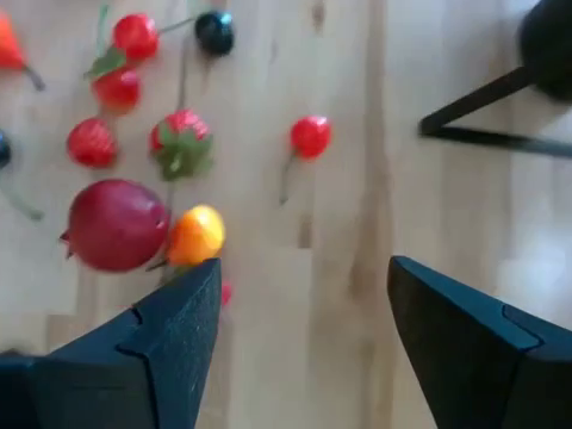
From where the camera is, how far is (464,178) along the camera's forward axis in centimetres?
26.8

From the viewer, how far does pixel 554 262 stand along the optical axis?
0.914ft

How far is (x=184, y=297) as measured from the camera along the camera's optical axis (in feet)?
0.264

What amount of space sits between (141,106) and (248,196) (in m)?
0.081

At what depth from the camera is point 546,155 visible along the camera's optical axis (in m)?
0.286

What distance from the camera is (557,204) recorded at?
0.931 feet

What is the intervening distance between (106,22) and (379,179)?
191 mm

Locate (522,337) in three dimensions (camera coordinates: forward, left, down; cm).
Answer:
(6.3, -3.8, 2.0)

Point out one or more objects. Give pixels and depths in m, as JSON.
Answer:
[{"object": "big dark-red fruit", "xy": [116, 223], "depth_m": 0.178}, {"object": "orange berry", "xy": [196, 232], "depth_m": 0.198}]

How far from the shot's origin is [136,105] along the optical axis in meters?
0.223

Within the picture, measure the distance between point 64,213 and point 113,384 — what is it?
189 millimetres

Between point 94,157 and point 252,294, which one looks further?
point 252,294

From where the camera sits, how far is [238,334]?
0.225 metres

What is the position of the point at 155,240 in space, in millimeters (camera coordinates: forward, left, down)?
(188, 64, 12)

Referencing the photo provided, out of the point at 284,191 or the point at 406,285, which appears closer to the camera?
the point at 406,285

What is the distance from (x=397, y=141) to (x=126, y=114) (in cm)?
17.0

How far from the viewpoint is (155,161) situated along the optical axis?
0.216 metres

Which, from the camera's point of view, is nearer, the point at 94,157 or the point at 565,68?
the point at 565,68
